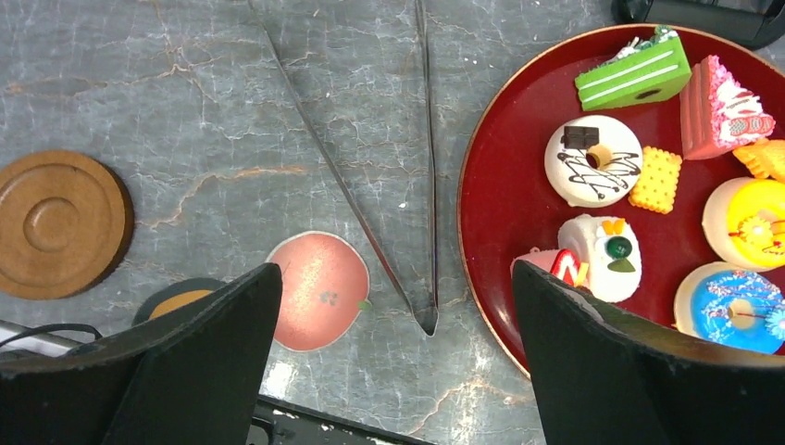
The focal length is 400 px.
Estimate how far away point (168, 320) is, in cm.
9.4
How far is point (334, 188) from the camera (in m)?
0.31
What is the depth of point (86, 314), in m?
0.29
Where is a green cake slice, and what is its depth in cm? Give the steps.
Location: (644, 76)
Edges: (619, 54), (648, 102)
Span in the image = sqrt((648 - 619)**2 + (102 - 54)**2) = 56 px
Physical span ~ 4.4 cm
Depth = focal length * physical span / span in the image = 400 * 4.4 / 56 = 31.4 cm
